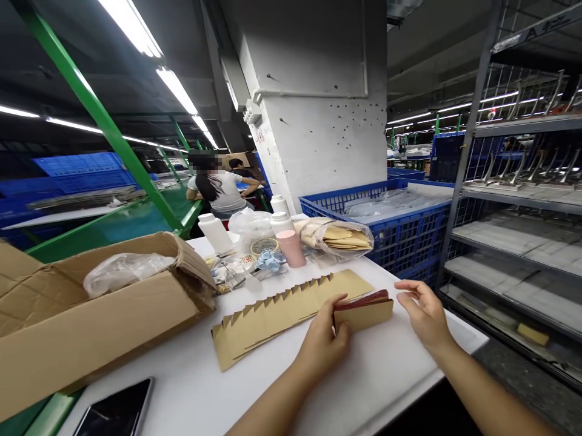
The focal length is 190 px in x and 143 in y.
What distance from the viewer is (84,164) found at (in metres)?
2.71

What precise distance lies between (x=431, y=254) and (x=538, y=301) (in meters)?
0.42

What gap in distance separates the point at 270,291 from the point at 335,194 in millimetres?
911

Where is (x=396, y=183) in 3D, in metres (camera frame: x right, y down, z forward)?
(0.793, -0.353, 1.334)

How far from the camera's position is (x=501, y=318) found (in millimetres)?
707

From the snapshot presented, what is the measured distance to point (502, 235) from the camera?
0.62 metres

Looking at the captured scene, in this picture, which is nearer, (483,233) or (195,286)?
(195,286)

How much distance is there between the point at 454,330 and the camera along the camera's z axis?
28.2cm

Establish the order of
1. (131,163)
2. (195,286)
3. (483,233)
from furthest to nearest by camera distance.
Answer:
(131,163)
(483,233)
(195,286)

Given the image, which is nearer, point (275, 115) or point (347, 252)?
point (347, 252)

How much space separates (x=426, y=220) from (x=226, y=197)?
1.57 meters

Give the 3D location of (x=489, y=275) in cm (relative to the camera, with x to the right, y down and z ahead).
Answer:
(90.6, 35.6, 71.8)

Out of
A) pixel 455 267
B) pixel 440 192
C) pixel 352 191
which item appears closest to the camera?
pixel 455 267

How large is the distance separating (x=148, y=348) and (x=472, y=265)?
118.8cm

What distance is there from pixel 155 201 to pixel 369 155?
122.2cm

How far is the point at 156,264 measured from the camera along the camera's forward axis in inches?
22.27

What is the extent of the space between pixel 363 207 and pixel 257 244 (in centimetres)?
57.5

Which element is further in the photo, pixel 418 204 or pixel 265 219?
pixel 418 204

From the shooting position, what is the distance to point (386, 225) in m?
0.64

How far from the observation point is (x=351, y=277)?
1.576 feet

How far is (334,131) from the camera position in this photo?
3.491ft

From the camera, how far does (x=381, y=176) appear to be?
3.978 feet

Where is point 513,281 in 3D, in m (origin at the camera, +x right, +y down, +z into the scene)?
(0.963, 0.373, 0.657)
